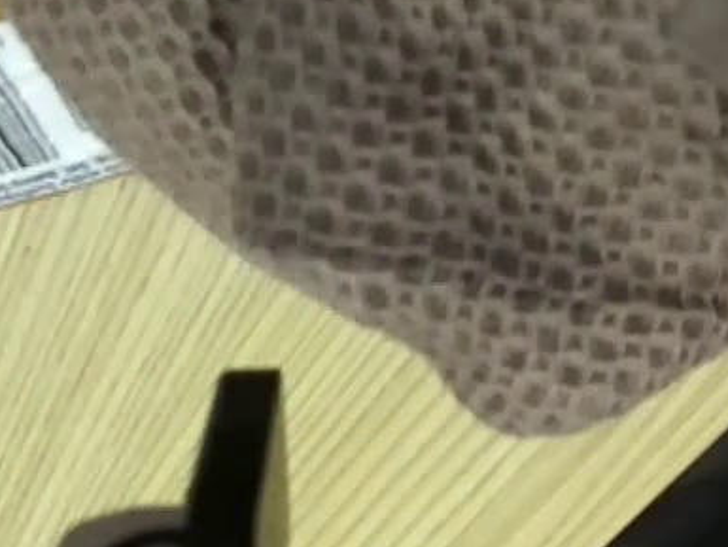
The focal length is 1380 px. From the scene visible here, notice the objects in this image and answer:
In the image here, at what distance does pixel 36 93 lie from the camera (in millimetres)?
234

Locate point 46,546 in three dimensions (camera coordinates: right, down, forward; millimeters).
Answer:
(-84, 72, 371)

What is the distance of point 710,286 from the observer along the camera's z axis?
0.585 ft

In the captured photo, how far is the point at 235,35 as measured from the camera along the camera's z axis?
195 mm

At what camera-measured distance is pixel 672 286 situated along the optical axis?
0.178m

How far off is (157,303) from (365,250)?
141mm

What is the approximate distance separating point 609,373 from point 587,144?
30mm

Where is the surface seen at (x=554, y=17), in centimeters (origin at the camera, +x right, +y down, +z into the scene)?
(2.3, -3.1, 16.5)

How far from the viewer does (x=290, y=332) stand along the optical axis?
315mm

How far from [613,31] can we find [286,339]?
0.166m

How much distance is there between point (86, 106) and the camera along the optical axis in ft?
0.682

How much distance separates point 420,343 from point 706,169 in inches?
1.67

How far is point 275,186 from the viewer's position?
17.7 centimetres

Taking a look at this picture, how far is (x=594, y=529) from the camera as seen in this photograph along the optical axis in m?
0.368

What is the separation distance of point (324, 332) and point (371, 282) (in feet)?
0.469

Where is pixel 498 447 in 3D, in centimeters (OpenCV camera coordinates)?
(3.4, 4.3, 34.3)

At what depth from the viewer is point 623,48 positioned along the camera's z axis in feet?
0.539

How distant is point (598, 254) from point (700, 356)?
0.85 inches
